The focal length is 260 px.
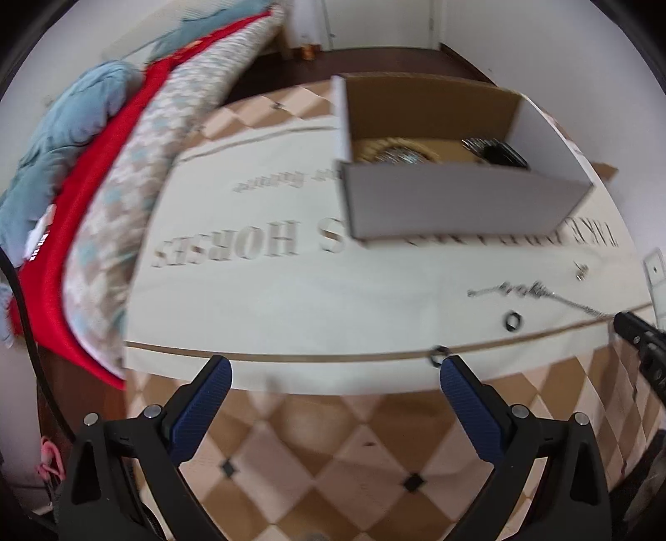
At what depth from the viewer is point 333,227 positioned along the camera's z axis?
18.4 cm

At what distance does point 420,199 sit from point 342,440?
0.485 ft

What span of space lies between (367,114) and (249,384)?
23.6 cm

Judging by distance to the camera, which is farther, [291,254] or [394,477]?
[291,254]

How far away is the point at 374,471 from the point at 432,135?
0.28 meters

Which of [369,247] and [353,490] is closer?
[353,490]

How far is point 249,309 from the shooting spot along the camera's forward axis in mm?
168

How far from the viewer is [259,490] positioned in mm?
120

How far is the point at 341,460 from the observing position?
0.410 feet

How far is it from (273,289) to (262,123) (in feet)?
0.72

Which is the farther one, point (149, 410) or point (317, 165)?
point (317, 165)

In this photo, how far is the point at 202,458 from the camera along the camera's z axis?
5.13 inches

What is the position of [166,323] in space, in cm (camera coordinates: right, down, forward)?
(-13.6, 3.3, 17.2)

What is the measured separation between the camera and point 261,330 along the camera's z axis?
16.2cm

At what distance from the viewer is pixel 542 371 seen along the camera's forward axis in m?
0.12

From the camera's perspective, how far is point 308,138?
0.23 metres

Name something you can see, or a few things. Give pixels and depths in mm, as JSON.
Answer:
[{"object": "open white cardboard box", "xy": [458, 199], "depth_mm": 132}, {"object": "checkered cover", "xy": [354, 449], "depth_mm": 127}]

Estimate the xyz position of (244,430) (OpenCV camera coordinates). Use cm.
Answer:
(-5.8, 9.5, 13.7)
